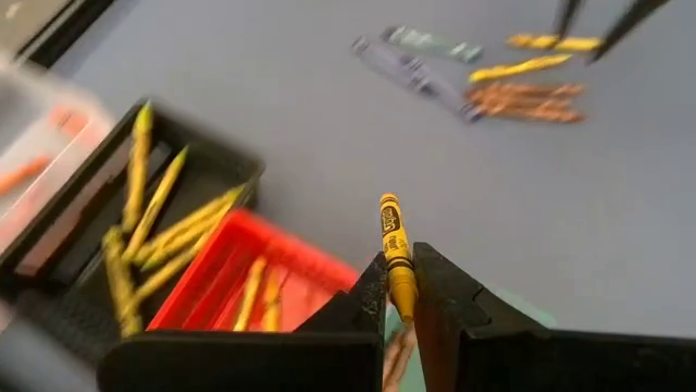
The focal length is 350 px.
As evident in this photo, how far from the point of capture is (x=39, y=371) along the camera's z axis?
0.241 metres

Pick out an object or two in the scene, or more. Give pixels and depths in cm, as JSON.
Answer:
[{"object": "yellow crayon", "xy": [395, 254], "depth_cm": 9.7}, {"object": "black bin", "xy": [163, 201], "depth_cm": 27.3}]

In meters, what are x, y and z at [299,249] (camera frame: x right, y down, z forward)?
(-0.030, 0.030, 0.208)

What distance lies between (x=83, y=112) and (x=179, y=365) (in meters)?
0.285

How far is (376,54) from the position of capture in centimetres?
32.8

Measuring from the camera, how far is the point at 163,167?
0.927ft

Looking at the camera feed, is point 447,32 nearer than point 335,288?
No

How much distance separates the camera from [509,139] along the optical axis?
0.294 metres

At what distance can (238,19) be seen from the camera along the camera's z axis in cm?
34.7

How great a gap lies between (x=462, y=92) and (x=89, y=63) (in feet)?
1.153

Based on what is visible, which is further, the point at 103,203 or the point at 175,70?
the point at 175,70

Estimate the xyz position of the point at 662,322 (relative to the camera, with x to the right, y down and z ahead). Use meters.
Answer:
(0.217, 0.086, 0.243)

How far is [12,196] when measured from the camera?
28.1cm

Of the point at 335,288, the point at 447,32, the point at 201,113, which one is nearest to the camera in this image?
the point at 335,288

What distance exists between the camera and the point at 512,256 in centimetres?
26.1

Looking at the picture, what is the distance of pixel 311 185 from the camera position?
28.4cm

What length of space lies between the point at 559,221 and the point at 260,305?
233mm

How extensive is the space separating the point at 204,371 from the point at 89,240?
28.1 centimetres
